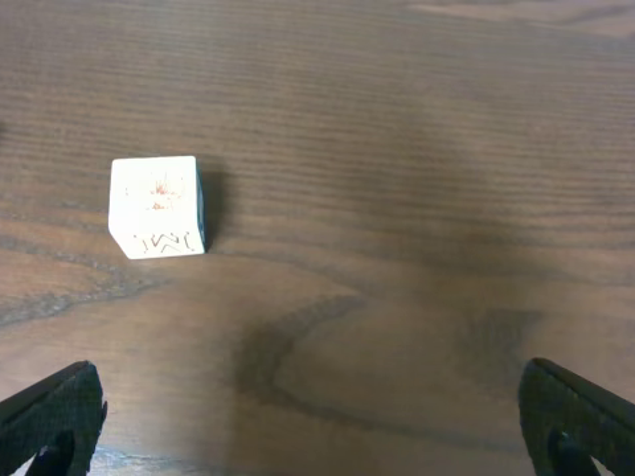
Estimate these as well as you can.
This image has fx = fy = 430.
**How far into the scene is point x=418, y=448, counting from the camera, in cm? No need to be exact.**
Roughly 16 centimeters.

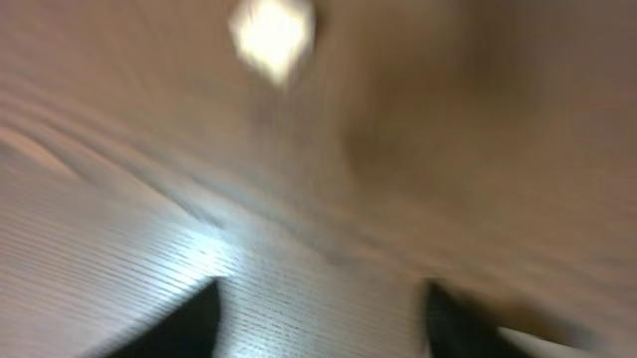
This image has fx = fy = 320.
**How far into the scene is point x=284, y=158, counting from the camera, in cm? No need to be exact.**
Roughly 20 centimeters.

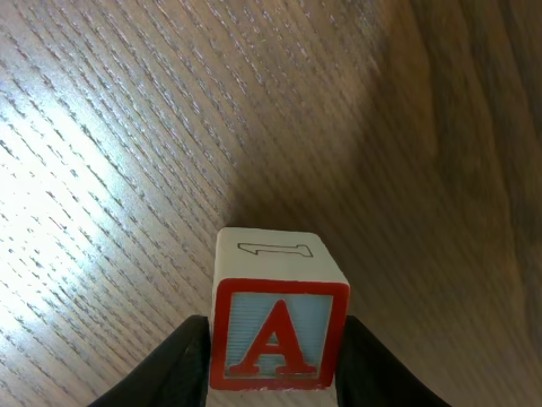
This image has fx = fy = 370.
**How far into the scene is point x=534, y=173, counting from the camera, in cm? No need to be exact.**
Roughly 11 centimeters.

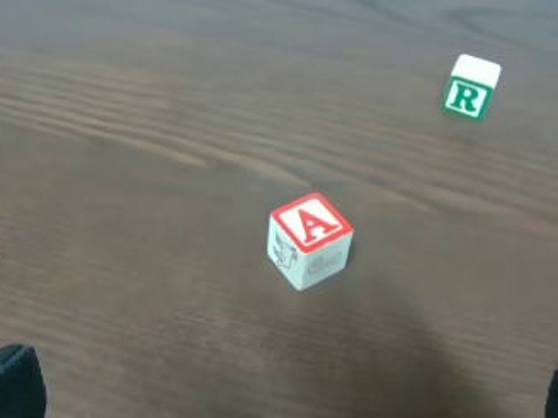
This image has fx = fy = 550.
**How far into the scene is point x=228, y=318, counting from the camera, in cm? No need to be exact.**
Roughly 26 centimeters.

